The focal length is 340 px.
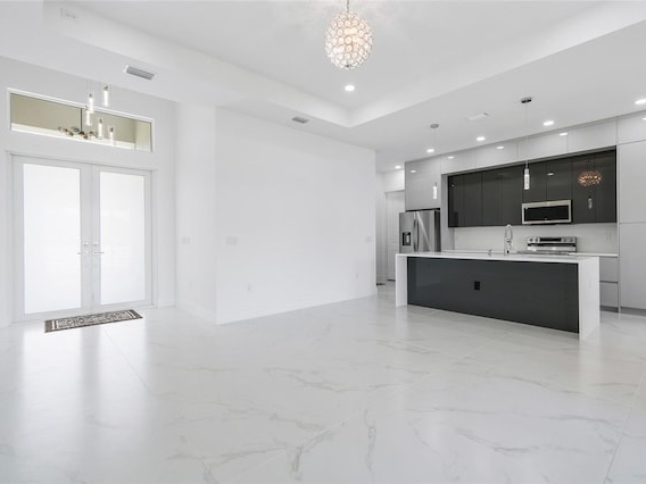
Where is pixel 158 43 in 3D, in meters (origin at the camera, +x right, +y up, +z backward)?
(-1.64, 1.99, -3.46)

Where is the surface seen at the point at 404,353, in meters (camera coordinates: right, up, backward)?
(0.79, -1.09, -3.30)

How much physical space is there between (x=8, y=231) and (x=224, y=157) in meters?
3.03

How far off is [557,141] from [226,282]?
565 cm

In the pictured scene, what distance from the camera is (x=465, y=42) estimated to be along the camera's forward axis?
351 cm

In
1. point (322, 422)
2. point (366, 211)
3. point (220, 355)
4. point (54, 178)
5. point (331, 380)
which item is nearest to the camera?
point (322, 422)

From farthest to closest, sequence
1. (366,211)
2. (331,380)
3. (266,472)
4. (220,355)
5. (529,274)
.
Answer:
(366,211)
(529,274)
(220,355)
(331,380)
(266,472)

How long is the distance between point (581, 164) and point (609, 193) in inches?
24.8

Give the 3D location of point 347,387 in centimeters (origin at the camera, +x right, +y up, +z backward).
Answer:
(19, -110, -257)

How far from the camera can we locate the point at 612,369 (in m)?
2.83

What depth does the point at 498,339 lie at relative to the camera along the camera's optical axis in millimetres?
3733

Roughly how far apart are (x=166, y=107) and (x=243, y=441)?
5838mm

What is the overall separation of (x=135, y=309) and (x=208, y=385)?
12.4ft

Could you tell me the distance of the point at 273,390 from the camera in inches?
101

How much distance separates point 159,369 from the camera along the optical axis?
3038 millimetres

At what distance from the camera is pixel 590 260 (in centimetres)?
404

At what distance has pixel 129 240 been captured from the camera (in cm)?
582

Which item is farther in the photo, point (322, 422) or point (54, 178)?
point (54, 178)

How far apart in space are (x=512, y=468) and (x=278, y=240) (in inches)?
165

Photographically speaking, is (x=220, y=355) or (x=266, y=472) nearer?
(x=266, y=472)

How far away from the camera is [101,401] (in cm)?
245

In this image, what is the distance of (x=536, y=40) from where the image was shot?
10.9 ft

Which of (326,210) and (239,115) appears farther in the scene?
(326,210)
